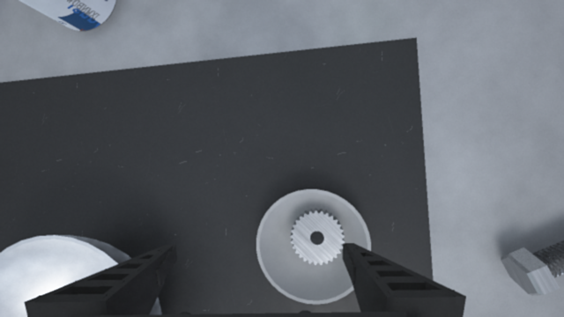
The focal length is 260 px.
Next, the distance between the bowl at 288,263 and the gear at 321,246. approximately 1.5 inches
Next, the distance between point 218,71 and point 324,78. approximately 4.1 inches
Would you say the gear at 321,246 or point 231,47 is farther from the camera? point 231,47
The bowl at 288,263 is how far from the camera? approximately 9.4 inches
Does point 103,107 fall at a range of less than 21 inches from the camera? yes
